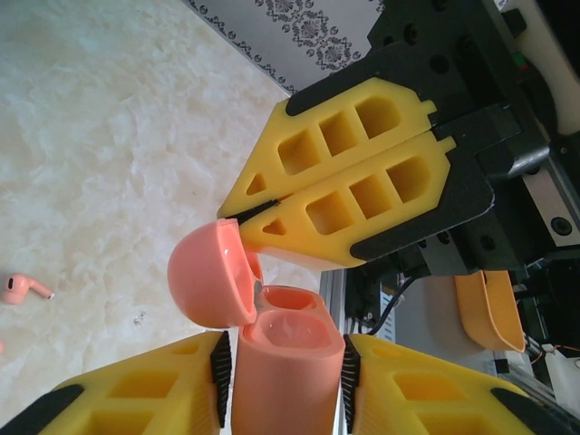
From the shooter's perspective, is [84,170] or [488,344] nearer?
[84,170]

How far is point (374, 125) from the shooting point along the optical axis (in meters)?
0.11

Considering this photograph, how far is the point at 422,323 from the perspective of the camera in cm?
63.2

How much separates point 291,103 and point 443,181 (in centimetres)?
4.7

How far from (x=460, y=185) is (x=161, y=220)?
1.045 ft

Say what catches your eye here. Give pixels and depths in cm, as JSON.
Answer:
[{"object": "pink charging case", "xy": [287, 394], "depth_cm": 6.5}]

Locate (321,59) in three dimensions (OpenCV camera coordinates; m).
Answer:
(0.067, -0.287, 0.632)

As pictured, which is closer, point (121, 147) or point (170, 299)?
point (170, 299)

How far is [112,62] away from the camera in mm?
391

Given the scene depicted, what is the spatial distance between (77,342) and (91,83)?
0.836 feet

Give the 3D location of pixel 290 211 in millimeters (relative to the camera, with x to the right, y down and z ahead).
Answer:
(2, -2, 99)

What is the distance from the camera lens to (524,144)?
0.310 feet

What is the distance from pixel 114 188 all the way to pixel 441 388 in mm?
340

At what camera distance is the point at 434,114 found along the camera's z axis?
9.6 centimetres

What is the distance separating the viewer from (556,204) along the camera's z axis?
0.345ft

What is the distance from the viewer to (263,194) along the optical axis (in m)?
0.10

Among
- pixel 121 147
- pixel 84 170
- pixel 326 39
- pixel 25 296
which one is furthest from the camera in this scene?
pixel 326 39

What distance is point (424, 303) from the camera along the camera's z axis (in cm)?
66.5
